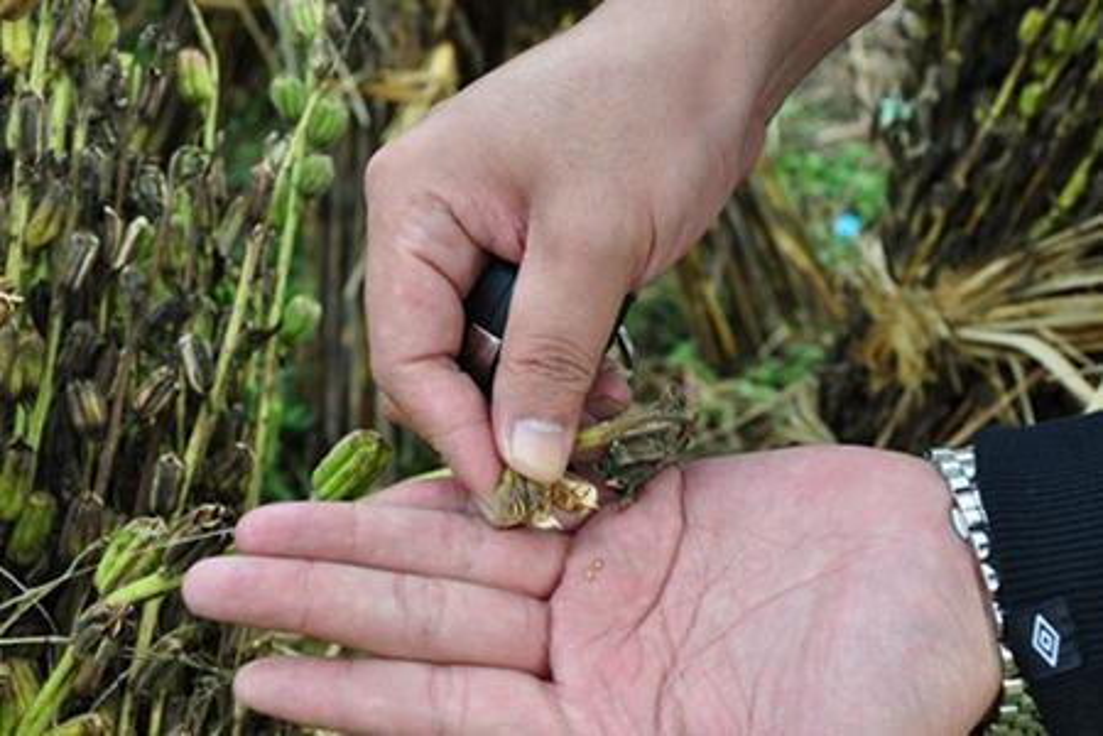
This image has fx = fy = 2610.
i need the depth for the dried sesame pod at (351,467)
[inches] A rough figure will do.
24 inches.
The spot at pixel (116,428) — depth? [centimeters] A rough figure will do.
58 centimeters.
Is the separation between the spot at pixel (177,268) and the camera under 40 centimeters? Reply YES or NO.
NO.
